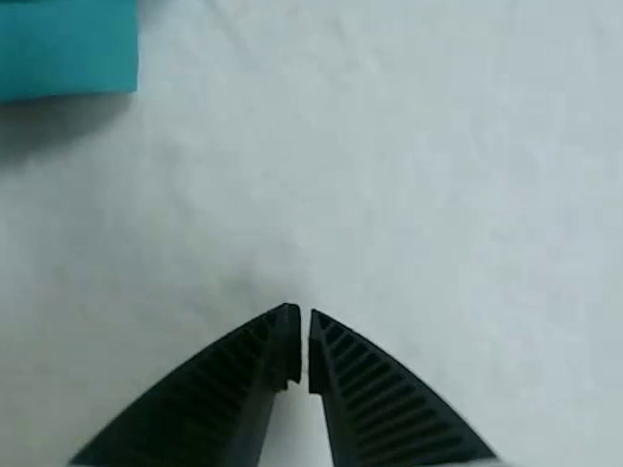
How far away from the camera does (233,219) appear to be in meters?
0.14

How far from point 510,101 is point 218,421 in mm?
107

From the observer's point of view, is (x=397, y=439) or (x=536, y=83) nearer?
(x=397, y=439)

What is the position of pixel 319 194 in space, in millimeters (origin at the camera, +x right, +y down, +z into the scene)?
(2, -10, 139)

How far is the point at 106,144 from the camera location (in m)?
0.14

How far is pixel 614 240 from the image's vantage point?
0.442 ft

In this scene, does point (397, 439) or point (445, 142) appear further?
point (445, 142)

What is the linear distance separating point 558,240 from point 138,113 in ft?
0.37

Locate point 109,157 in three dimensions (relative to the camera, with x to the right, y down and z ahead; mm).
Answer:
(-53, -20, 143)

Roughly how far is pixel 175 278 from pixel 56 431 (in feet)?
0.16

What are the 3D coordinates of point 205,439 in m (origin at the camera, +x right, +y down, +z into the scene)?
(-0.017, 0.034, 0.088)

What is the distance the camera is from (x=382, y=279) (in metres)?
0.14

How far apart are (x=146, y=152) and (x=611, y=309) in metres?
0.13

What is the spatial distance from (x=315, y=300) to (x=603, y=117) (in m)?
0.09

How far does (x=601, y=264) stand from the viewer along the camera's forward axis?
0.13 metres

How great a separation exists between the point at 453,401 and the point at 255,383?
56 mm

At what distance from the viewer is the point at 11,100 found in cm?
14.6

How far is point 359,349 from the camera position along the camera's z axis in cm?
11.2

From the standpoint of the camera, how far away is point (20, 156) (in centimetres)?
14.4

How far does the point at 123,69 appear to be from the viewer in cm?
14.1

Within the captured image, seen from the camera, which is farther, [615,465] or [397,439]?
[615,465]
